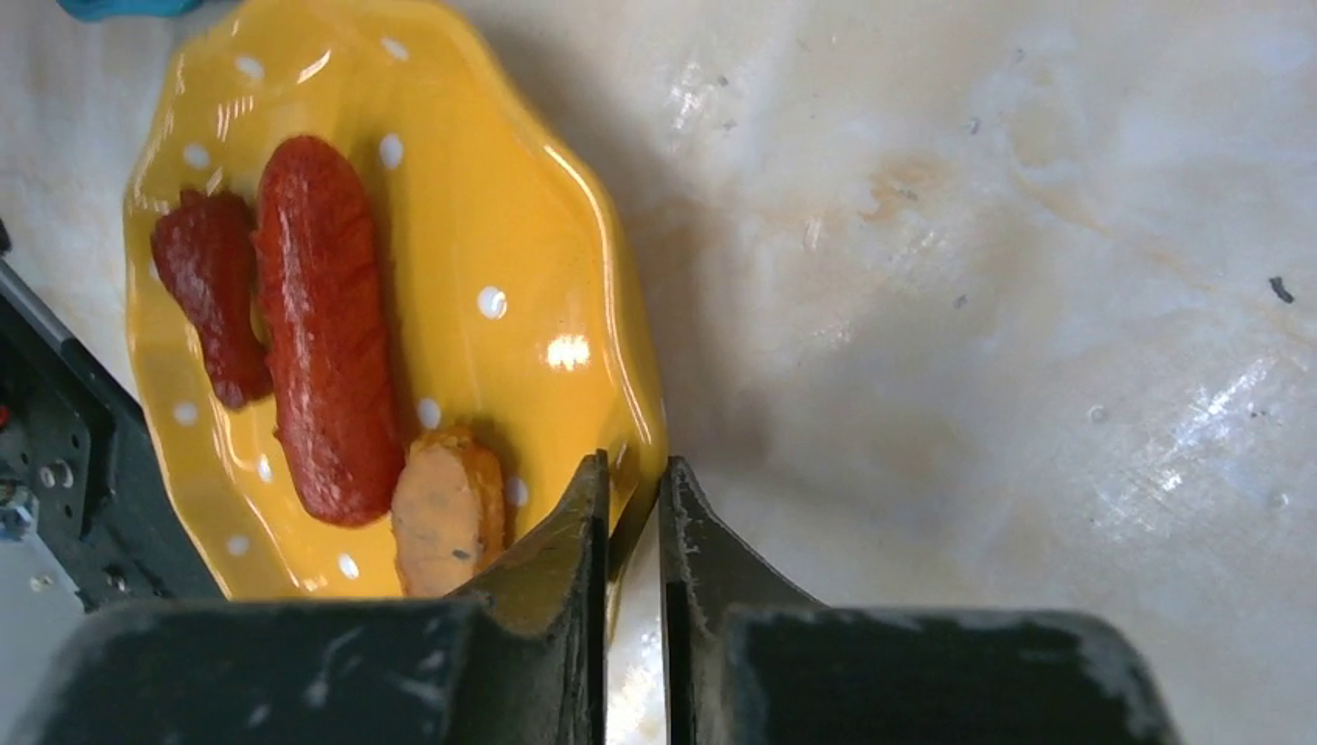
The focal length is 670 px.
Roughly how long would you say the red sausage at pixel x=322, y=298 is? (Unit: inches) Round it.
4 inches

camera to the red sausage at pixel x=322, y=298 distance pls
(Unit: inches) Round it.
6 inches

